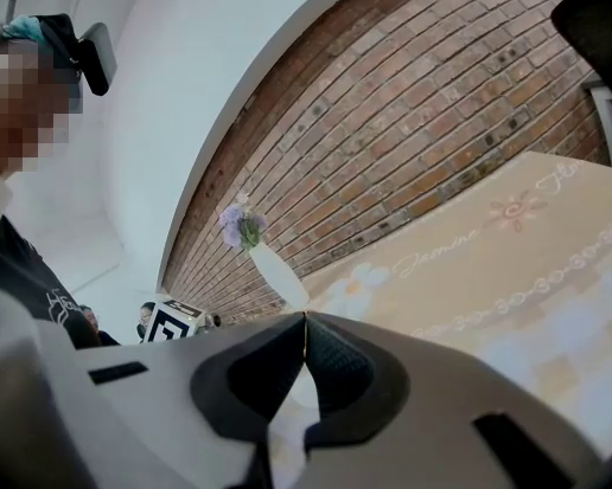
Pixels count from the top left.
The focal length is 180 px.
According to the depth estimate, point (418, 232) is 0.388 meters from the camera.
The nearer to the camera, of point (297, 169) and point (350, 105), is point (350, 105).
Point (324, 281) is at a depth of 0.549 meters.
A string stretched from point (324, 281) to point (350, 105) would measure 0.572 meters.
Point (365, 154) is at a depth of 0.530 meters.
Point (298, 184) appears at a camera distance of 0.683 meters.
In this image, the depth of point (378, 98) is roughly 0.426 meters.
